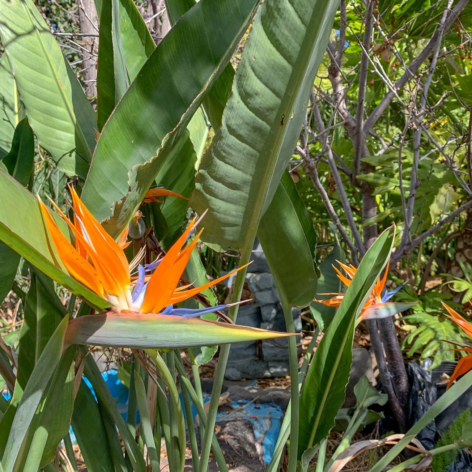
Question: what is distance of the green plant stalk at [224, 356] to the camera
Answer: Around 23.4 inches.

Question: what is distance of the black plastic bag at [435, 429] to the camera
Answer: Around 44.9 inches.

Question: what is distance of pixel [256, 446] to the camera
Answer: Around 46.0 inches.

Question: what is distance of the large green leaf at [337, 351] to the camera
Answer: Around 26.4 inches.

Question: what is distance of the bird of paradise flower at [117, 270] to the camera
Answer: Around 17.8 inches.

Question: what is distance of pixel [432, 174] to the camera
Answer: Around 48.5 inches.

